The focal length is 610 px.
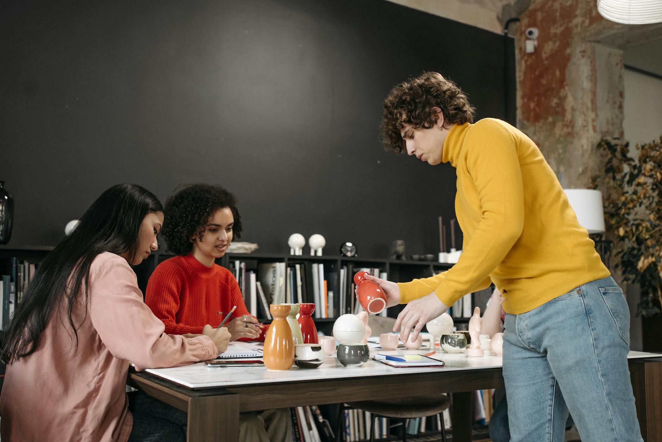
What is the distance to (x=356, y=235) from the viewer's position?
4477 mm

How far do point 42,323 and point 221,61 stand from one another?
106 inches

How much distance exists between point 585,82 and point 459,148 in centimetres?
394

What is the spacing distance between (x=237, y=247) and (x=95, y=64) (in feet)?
4.46

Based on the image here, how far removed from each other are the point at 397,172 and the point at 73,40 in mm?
2444

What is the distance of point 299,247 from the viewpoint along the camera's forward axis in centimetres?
399

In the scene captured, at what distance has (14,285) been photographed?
119 inches

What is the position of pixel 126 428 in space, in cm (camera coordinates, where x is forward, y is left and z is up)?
(179, 60, -61)

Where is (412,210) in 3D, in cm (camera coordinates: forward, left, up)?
(479, -64, 8)

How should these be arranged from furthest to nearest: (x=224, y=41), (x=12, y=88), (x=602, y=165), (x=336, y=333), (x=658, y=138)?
(x=658, y=138)
(x=602, y=165)
(x=224, y=41)
(x=12, y=88)
(x=336, y=333)

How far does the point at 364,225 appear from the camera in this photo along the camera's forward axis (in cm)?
452

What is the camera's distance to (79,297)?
1733mm

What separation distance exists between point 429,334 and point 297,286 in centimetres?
127

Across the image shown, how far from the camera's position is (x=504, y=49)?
5.47 meters

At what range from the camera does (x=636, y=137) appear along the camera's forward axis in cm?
630

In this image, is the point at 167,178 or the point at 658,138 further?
the point at 658,138

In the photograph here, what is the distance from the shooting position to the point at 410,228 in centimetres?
475

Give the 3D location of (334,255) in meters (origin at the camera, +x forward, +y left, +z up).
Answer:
(4.06, -0.02, -0.23)

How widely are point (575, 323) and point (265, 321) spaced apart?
2395mm

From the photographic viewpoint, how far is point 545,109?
17.4ft

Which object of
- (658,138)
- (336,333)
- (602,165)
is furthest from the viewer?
(658,138)

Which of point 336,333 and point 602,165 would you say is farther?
point 602,165

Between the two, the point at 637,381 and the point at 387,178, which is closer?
the point at 637,381
